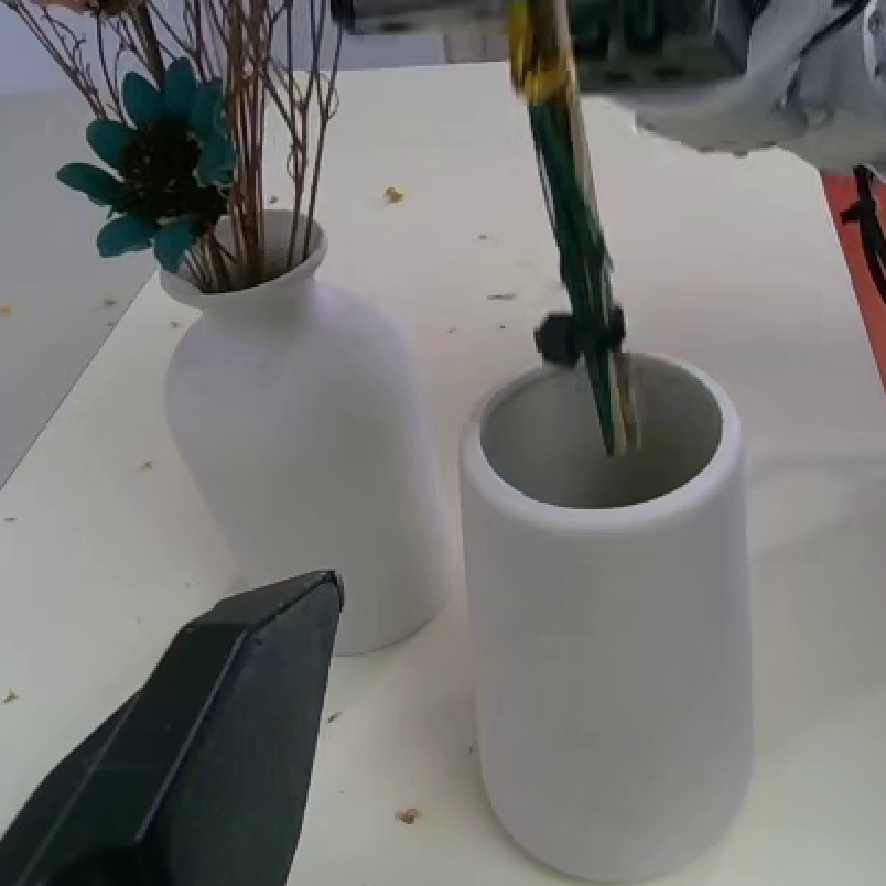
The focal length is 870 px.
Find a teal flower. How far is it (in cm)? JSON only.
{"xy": [175, 159], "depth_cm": 19.0}
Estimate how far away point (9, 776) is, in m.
0.27
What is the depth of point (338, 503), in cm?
24.7
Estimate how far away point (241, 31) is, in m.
0.20
